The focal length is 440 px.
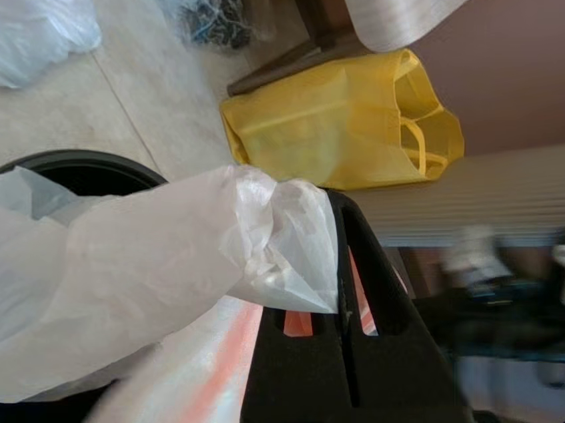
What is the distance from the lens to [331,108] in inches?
24.43

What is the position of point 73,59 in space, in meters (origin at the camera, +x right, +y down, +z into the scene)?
(-0.316, -0.229, 0.658)

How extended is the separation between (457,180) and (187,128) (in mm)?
481

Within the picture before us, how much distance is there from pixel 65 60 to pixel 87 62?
3.3 cm

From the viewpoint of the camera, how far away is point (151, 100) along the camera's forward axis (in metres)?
0.754

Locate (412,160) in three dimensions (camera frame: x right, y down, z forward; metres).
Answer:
(0.208, -0.082, 0.701)

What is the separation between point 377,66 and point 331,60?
0.079 m

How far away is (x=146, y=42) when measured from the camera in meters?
0.748

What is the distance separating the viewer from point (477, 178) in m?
0.681

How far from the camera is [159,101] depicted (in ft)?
2.512

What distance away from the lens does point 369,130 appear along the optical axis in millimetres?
612

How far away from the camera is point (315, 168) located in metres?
0.733

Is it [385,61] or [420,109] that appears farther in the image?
[420,109]

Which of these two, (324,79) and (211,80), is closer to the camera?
(324,79)

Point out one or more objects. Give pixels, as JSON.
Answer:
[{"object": "bin", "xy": [74, 172]}]

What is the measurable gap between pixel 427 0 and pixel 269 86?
0.902 feet

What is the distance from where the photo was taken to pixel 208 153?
84.4 cm
